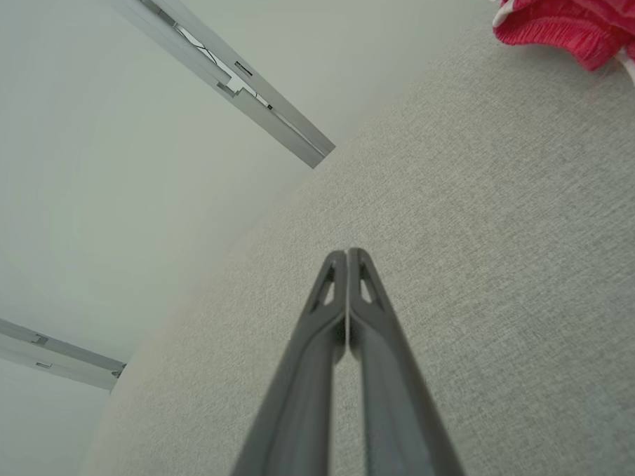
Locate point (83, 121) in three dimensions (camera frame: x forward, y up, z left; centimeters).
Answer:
(69.6, 23.1, 46.3)

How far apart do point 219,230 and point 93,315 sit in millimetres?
531

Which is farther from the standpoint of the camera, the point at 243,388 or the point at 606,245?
the point at 243,388

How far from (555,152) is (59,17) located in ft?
2.52

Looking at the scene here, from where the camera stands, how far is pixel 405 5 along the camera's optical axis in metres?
0.58

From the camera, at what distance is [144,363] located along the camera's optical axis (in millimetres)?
540

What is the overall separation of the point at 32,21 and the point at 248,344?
684mm

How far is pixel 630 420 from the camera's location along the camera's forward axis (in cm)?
11.4

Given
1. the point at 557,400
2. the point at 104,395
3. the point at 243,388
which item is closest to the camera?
the point at 557,400

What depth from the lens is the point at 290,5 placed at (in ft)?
1.91

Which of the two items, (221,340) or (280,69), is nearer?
(221,340)

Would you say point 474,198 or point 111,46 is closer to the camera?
point 474,198

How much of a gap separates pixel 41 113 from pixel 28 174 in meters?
0.16

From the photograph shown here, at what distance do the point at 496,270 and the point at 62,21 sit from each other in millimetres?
773

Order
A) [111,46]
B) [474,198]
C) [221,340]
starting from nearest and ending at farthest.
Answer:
1. [474,198]
2. [221,340]
3. [111,46]

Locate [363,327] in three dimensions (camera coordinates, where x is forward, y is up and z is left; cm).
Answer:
(7.5, -2.0, -1.0)

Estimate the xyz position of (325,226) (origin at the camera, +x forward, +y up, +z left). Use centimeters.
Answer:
(32.1, 1.1, -0.8)

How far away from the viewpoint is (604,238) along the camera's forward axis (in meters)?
0.14

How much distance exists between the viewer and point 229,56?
630 mm

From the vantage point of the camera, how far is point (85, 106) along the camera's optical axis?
676 mm

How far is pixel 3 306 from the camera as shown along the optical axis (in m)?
1.03

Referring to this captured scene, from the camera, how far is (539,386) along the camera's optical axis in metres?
0.14

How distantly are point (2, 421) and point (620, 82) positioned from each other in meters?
1.36
